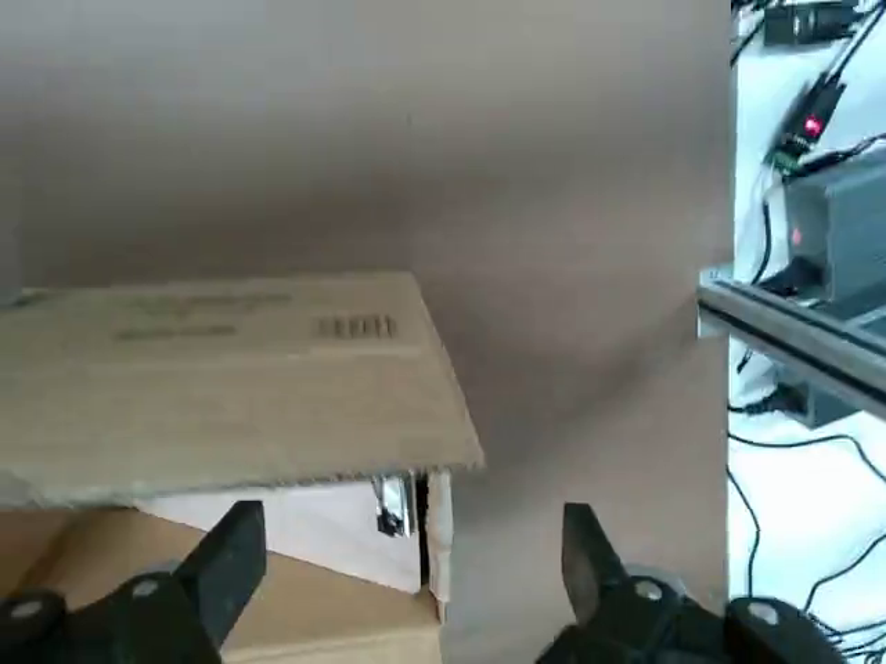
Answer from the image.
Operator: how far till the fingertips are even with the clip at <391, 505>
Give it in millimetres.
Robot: About 246 millimetres.
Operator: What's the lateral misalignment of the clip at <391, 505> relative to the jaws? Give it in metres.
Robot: Left: 0.04 metres.
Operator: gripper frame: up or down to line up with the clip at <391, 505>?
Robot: Down.
